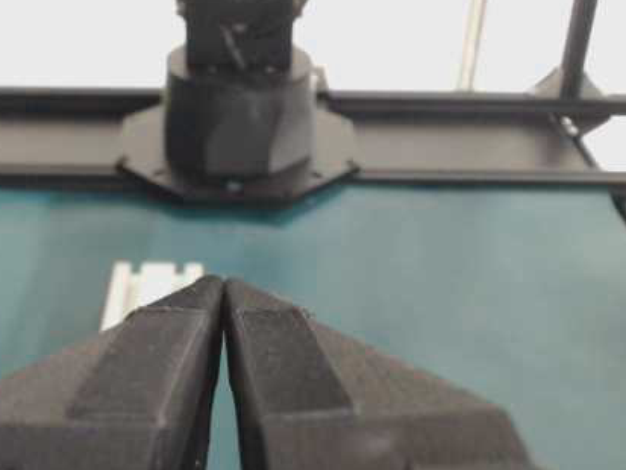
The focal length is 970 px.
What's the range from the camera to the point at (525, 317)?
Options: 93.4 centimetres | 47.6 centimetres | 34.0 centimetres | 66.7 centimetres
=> 66.7 centimetres
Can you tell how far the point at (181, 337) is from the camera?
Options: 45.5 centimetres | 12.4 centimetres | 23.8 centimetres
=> 12.4 centimetres
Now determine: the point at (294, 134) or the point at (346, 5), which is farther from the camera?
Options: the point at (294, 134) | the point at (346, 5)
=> the point at (346, 5)
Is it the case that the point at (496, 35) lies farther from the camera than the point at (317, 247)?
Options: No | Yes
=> Yes
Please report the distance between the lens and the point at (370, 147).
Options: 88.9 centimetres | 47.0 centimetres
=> 88.9 centimetres
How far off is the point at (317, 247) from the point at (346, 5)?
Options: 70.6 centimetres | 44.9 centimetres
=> 44.9 centimetres
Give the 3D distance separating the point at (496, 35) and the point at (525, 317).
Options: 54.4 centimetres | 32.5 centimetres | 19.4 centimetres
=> 54.4 centimetres
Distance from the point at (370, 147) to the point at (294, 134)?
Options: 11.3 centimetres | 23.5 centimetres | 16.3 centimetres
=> 11.3 centimetres
